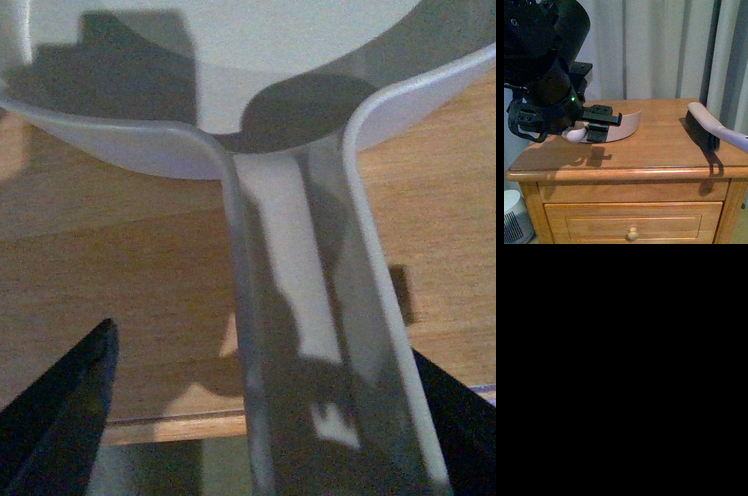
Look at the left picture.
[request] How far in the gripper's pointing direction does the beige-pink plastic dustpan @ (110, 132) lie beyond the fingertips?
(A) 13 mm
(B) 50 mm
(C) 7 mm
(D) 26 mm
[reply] (D)
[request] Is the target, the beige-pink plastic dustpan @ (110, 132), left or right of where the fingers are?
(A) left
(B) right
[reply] (A)
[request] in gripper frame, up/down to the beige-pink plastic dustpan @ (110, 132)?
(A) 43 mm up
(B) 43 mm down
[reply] (A)
